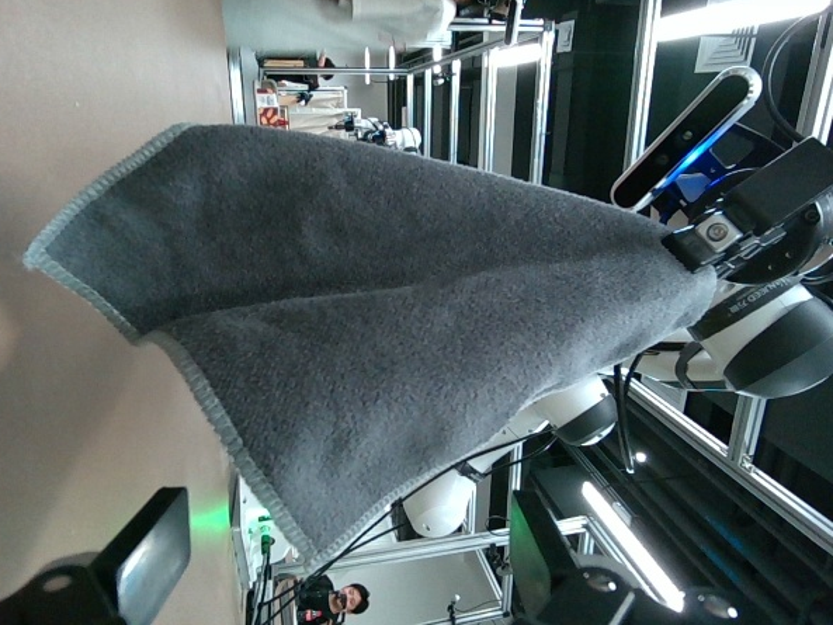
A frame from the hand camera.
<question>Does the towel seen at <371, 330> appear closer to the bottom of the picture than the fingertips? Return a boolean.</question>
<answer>false</answer>
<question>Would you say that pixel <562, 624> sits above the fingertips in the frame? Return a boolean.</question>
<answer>false</answer>
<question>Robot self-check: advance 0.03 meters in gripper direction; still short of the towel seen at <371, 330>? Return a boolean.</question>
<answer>false</answer>
